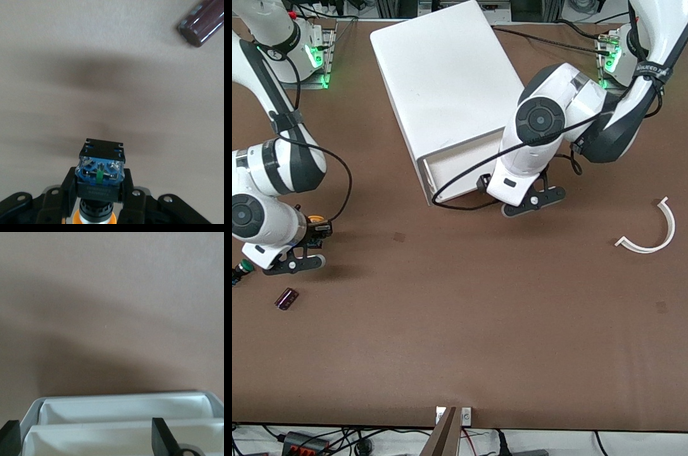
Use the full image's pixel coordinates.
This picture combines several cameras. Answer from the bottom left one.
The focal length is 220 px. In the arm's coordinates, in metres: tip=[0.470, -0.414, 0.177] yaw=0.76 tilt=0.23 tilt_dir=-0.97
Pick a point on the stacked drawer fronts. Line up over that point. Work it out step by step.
Stacked drawer fronts: at (127, 437)
Spot straight below the gripper: (98, 342)
Gap right in the image ≈ 0.039 m
Gap up in the image ≈ -0.096 m
Image right, in the arm's axes = (cos(yaw), sin(yaw)) = (cos(0.76), sin(0.76)) = (0.725, 0.689)
Image up, in the arm's axes = (-sin(yaw), cos(yaw)) = (-0.689, 0.725)
Move = gap right * image right + gap up * image up = 0.039 * (0.725, 0.689) + (-0.096) * (-0.689, 0.725) = (0.094, -0.043) m
Target = tip + move = (0.470, -0.414) + (0.094, -0.043) = (0.564, -0.457) m
Length of the move = sqrt(0.094^2 + (-0.043)^2) = 0.103 m
Already lined up (within 0.02 m)? 0.103 >= 0.02, so no
